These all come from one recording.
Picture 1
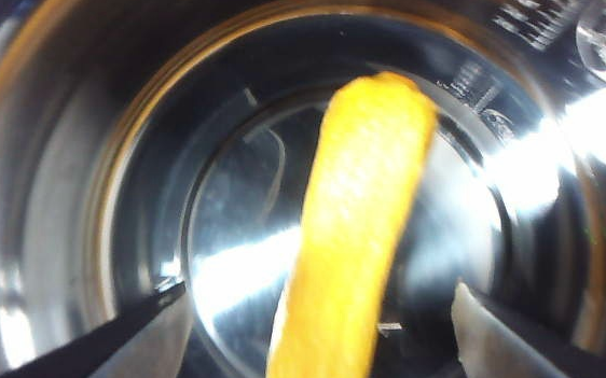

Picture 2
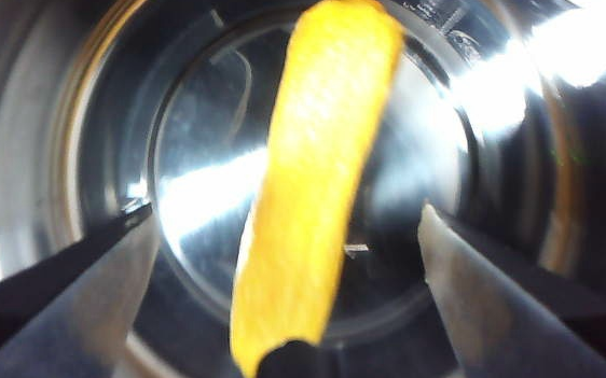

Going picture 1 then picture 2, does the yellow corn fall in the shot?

No.

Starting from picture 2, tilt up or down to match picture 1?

Up.

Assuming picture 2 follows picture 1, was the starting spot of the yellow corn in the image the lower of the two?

Yes.

